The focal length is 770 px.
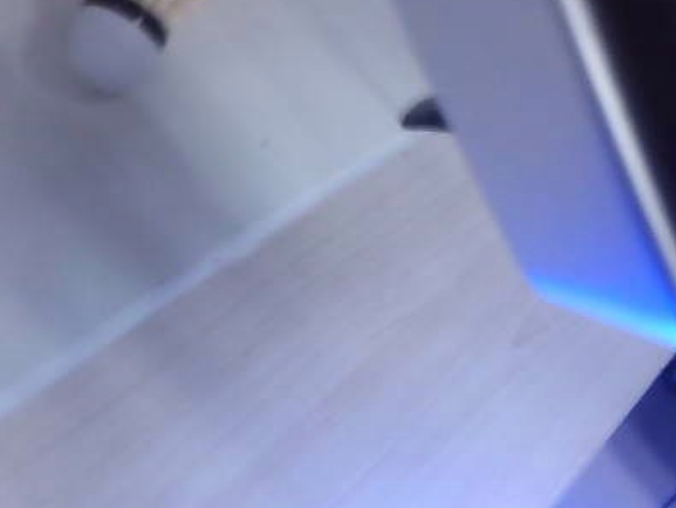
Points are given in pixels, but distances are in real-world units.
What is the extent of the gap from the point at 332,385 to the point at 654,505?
3.610ft

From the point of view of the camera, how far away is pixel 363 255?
1.082 feet

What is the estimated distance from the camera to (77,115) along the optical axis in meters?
0.24

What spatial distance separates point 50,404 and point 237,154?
0.346 feet

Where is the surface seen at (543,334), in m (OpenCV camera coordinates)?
(0.092, 0.036, 0.349)

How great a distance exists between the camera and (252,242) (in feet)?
0.83

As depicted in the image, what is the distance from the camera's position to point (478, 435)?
31.7 cm

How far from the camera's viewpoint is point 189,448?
10.64 inches

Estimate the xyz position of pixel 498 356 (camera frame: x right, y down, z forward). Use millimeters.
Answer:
(70, 45, 336)

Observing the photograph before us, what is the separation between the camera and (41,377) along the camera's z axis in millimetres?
208

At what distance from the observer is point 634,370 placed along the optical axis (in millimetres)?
361

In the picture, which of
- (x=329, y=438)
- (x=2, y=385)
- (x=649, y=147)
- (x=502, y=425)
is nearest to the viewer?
(x=649, y=147)

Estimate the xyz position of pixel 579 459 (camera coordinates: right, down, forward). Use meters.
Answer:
(0.103, 0.088, 0.331)

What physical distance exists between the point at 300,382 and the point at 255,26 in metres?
0.13

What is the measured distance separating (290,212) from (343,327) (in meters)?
0.07

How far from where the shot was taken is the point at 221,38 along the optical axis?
27.5 cm

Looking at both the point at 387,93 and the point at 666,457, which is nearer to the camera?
the point at 387,93

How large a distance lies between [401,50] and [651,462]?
1.15 meters

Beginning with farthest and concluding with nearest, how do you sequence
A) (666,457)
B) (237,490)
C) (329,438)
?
1. (666,457)
2. (329,438)
3. (237,490)

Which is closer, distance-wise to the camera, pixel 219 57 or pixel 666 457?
pixel 219 57

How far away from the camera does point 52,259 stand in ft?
0.72

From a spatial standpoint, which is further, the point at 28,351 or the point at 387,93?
the point at 387,93

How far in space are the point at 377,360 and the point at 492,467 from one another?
0.211 ft
